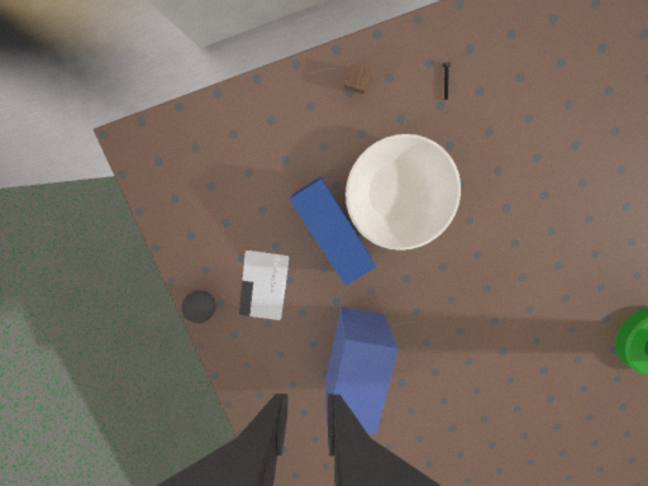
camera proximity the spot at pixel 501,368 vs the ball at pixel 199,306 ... the ball at pixel 199,306
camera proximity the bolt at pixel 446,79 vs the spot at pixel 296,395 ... the bolt at pixel 446,79
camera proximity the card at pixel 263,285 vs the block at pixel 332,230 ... the block
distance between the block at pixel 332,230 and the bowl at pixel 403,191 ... 10.5 centimeters
